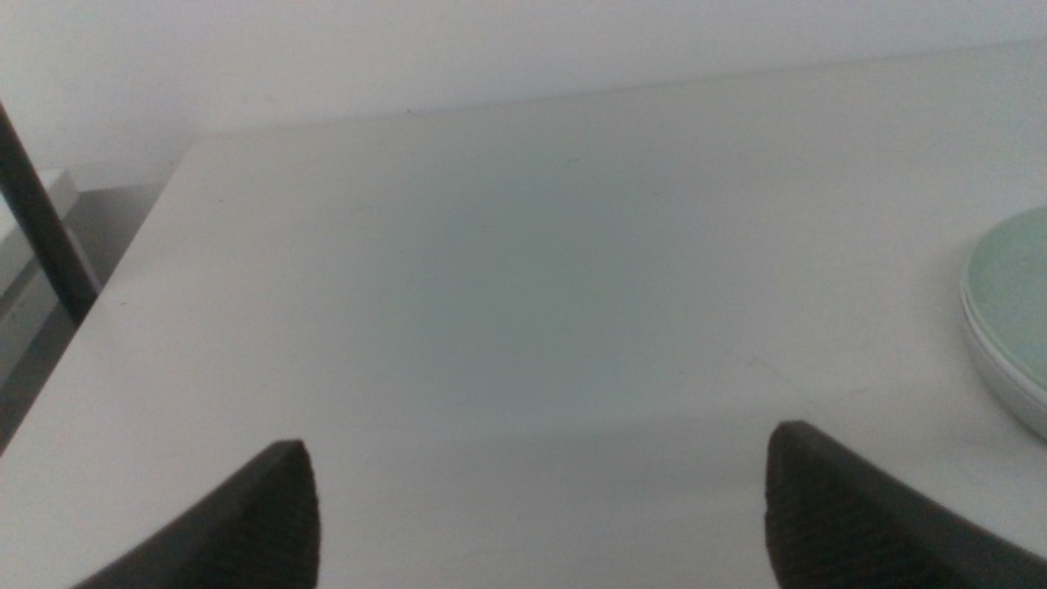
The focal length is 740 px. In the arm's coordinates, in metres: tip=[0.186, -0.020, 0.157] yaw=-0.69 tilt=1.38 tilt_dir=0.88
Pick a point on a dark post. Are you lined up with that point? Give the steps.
Dark post: pixel (40, 213)
Where the gripper would land if it went straight down: below the image
Error right in the image ≈ -0.246 m
Error up in the image ≈ 0.254 m
Image right, in the arm's axes = (cos(yaw), sin(yaw)) = (cos(-0.69), sin(-0.69)) = (0.771, -0.637)
Image up, in the arm's axes = (-sin(yaw), cos(yaw)) = (0.637, 0.771)
Move = error right · image right + error up · image up = -0.246 · (0.771, -0.637) + 0.254 · (0.637, 0.771) = (-0.028, 0.353) m
Goal = tip + move = (0.186, -0.020) + (-0.028, 0.353) = (0.158, 0.333) m
Length of the move = √((-0.028)² + 0.353²) = 0.354 m
Lined up (within 0.02 m)? 0.354 ≥ 0.02, so no
